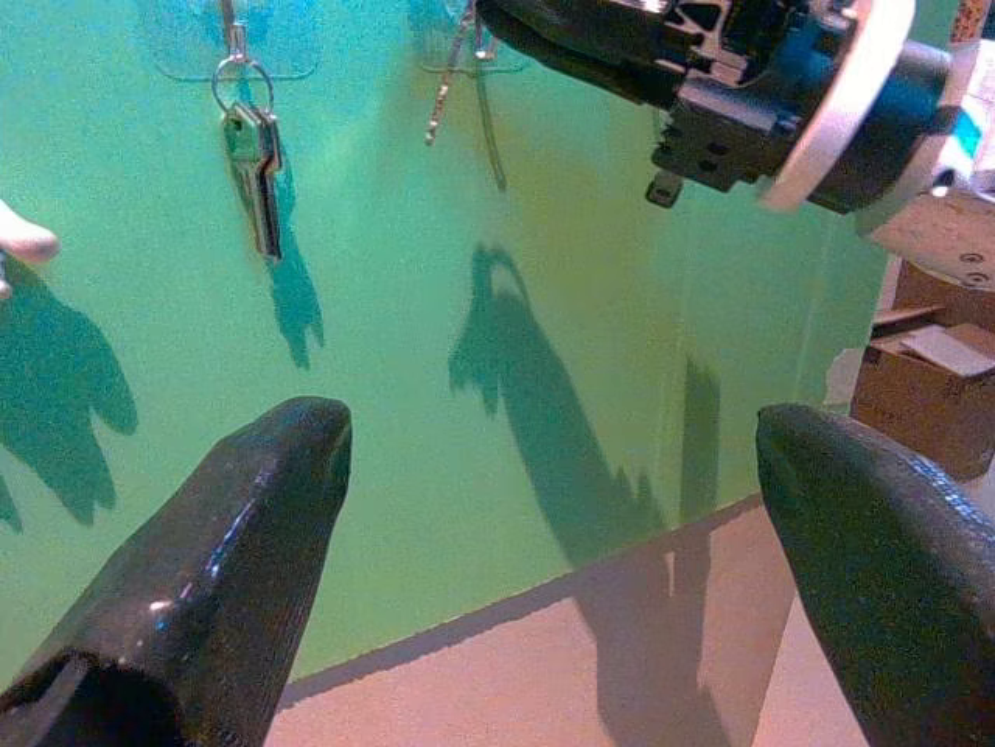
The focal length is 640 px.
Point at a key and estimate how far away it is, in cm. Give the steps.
Position in the image: (251, 128)
Edge pixels: (247, 105), (266, 256)
Span in the image = √((266 - 247)² + (256 - 105)²) = 152 px
Physical span ≈ 4.8 cm
Distance = focal length · physical span / span in the image = 640 · 4.8 / 152 = 20.2 cm
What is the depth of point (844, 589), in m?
0.077
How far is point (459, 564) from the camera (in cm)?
34.6
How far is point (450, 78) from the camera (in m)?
0.243
